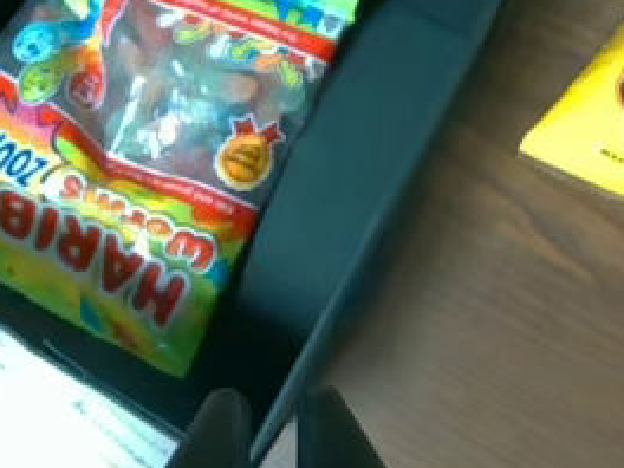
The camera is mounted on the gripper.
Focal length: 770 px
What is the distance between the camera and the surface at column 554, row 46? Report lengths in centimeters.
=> 31.1 centimetres
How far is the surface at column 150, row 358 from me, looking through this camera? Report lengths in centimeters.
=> 30.1 centimetres
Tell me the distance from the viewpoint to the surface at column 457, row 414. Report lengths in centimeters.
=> 31.1 centimetres
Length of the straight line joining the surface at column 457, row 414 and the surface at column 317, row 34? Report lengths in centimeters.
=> 16.0 centimetres
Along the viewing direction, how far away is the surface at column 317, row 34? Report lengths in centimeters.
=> 30.2 centimetres
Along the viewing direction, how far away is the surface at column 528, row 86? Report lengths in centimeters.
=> 31.2 centimetres
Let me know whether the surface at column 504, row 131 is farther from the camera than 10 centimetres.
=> Yes
